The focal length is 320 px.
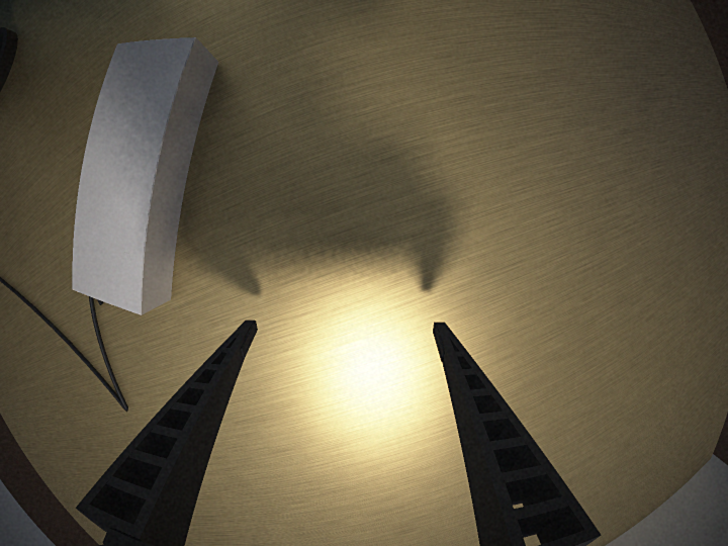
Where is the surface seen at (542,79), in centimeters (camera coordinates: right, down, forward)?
(11.3, -12.2, 15.7)

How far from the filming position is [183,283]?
17.2 centimetres

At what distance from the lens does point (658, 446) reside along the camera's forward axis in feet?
0.74

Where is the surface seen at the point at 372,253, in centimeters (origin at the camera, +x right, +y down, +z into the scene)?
(0.5, -1.1, 17.3)

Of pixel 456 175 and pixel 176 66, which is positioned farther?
pixel 456 175

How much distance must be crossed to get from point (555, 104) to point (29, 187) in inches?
15.36

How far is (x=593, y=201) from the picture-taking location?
6.79 inches

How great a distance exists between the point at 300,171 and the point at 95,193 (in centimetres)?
11.6

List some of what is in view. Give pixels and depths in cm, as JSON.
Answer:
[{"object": "block", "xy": [139, 171], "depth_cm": 12.8}]

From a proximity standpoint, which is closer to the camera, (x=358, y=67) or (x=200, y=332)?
(x=358, y=67)

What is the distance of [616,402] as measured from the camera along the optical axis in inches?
8.02

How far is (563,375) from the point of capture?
0.19 metres

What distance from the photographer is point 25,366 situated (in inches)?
7.05

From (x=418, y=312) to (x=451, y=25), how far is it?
17.5cm

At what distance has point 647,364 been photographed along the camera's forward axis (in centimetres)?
19.9

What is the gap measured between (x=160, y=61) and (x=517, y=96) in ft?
0.66

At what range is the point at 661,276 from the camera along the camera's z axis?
185mm

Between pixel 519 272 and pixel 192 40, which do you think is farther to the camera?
pixel 519 272
